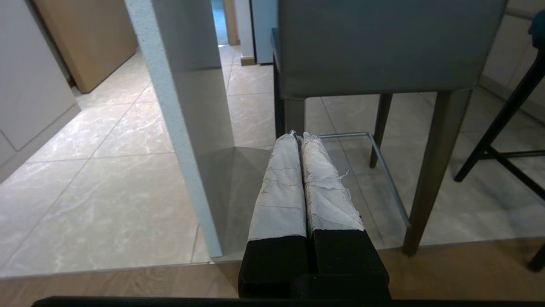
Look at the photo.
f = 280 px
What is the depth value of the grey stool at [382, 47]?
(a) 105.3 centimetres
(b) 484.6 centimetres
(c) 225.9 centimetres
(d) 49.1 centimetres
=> d
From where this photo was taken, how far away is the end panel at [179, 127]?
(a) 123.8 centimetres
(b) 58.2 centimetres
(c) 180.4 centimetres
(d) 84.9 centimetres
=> b
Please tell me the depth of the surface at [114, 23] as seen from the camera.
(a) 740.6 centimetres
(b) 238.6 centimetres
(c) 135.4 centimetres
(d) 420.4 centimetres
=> b
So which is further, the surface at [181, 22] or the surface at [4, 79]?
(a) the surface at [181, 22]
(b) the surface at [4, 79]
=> b
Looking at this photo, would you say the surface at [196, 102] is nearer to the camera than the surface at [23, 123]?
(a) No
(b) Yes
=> b
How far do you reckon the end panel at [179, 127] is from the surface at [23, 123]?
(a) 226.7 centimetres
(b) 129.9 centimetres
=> b
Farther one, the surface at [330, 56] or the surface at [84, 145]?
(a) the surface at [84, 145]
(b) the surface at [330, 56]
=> a
